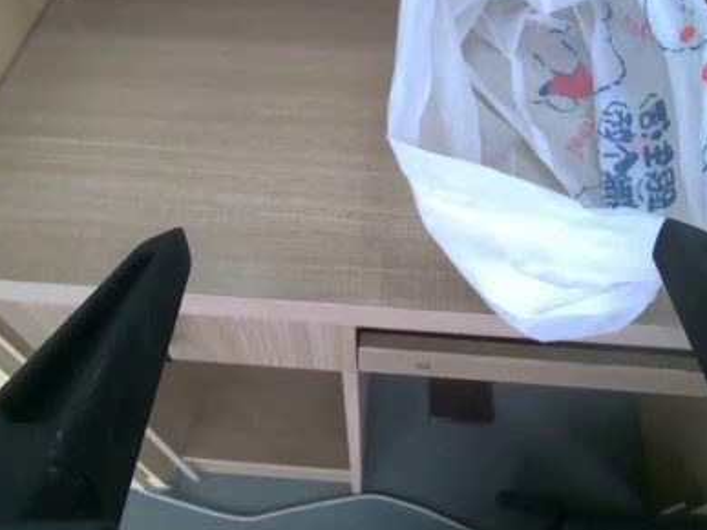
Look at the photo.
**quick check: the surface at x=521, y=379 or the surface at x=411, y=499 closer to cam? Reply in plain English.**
The surface at x=521, y=379 is the nearer one.

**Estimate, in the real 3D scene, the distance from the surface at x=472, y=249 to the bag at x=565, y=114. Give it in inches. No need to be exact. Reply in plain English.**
Roughly 8in in a straight line.

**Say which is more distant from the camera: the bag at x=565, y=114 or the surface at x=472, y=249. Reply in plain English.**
The bag at x=565, y=114 is more distant.

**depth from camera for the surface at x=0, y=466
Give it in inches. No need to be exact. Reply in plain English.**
It's 3in away.

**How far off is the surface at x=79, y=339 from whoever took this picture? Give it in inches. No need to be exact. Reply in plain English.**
About 4in.

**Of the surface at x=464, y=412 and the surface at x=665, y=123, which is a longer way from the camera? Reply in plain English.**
The surface at x=464, y=412 sits farther back.

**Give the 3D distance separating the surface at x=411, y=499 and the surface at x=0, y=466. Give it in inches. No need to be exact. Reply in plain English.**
They're about 39in apart.

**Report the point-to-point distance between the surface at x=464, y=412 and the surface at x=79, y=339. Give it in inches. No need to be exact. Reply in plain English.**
About 40in apart.

